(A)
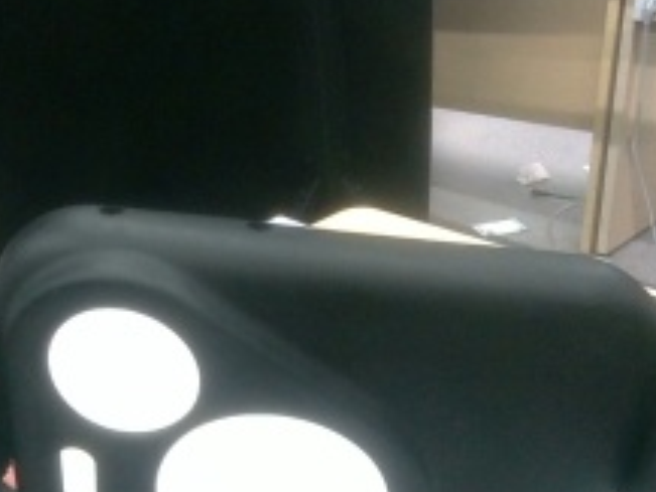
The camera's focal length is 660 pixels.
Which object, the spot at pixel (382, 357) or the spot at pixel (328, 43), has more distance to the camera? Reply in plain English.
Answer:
Between the spot at pixel (382, 357) and the spot at pixel (328, 43), the more distant from the lens is the spot at pixel (328, 43).
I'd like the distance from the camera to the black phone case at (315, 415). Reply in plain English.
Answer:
The camera sees the black phone case at (315, 415) at a depth of 0.08 m.
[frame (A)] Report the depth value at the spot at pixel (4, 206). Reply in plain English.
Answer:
The spot at pixel (4, 206) is at a depth of 1.16 m.
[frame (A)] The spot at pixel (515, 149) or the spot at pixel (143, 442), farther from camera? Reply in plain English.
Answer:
Ranking the spot at pixel (515, 149) and the spot at pixel (143, 442) by depth, the farther comes out as the spot at pixel (515, 149).
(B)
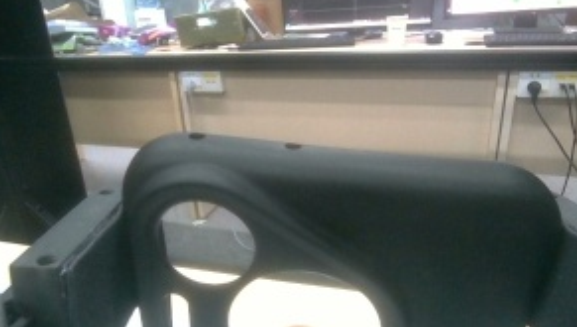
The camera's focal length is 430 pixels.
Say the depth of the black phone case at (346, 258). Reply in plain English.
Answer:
From where the picture was taken, the black phone case at (346, 258) is about 0.08 m away.
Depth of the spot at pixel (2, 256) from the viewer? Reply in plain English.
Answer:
The spot at pixel (2, 256) appears at a camera distance of 0.56 m.
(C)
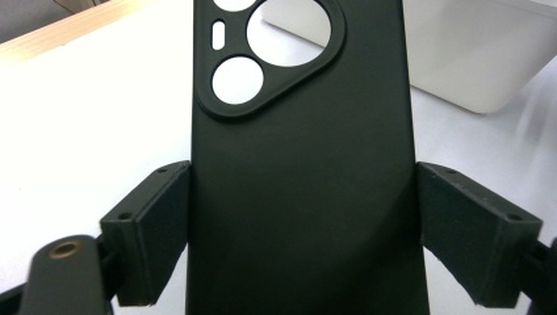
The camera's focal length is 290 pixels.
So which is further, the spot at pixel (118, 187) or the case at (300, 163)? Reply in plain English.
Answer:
Of the pair the spot at pixel (118, 187) and the case at (300, 163), the one farther out is the spot at pixel (118, 187).
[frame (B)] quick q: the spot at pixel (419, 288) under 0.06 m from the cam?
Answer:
no
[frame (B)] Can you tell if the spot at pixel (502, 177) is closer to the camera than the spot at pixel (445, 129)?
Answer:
yes
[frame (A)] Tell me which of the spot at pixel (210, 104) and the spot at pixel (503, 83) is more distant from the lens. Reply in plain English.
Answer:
From the camera's viewpoint, the farther of the spot at pixel (210, 104) and the spot at pixel (503, 83) is the spot at pixel (503, 83).
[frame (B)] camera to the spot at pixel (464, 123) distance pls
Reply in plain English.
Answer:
Looking through the camera, the spot at pixel (464, 123) is about 1.50 m away.
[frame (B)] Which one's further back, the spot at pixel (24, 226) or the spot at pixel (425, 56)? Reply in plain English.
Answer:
Out of the spot at pixel (24, 226) and the spot at pixel (425, 56), the one further from the camera is the spot at pixel (24, 226).
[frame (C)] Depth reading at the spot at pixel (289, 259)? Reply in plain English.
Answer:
Seen from the camera, the spot at pixel (289, 259) lies at a depth of 0.08 m.
